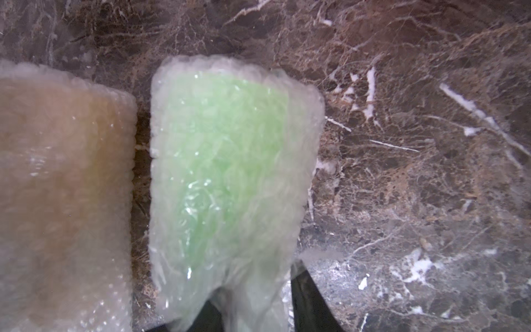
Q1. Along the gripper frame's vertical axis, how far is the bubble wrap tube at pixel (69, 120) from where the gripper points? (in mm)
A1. It's 60 millimetres up in the gripper's frame.

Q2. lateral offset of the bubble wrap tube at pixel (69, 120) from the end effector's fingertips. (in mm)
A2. My estimate is 118 millimetres to the left.

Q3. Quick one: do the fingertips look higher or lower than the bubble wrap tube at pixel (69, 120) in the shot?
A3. In the shot, the fingertips appear lower than the bubble wrap tube at pixel (69, 120).

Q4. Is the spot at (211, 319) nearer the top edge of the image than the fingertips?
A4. No.

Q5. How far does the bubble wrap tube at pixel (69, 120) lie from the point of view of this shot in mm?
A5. Roughly 111 millimetres from the viewpoint.

